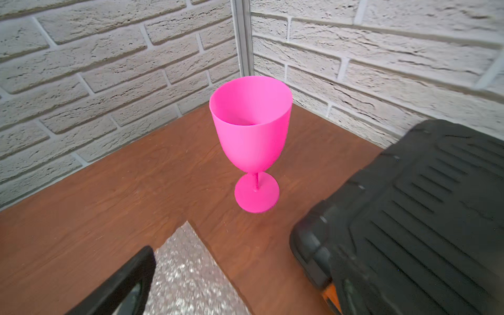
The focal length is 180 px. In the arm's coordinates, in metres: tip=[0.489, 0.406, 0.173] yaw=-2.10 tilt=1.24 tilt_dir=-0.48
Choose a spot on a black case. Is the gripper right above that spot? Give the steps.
Black case: at (408, 218)
Spot straight below the gripper: (262, 299)
Gap right in the picture ≈ 0.143 m
Gap up in the picture ≈ 0.047 m
Picture right, in the arm's axes = (cos(yaw), sin(yaw)) = (cos(-2.10), sin(-2.10)) = (-0.505, -0.863)
Picture up, in the arm's axes = (-sin(yaw), cos(yaw)) = (0.863, -0.505)
Move = gap right * picture right + gap up * picture up = 0.143 * (-0.505, -0.863) + 0.047 * (0.863, -0.505) = (-0.032, -0.147) m
Target = tip + move = (0.489, 0.406) + (-0.032, -0.147) = (0.457, 0.259) m
Length of the move = sqrt((-0.032)^2 + (-0.147)^2) = 0.150 m
Lined up (within 0.02 m)? 0.150 >= 0.02, so no
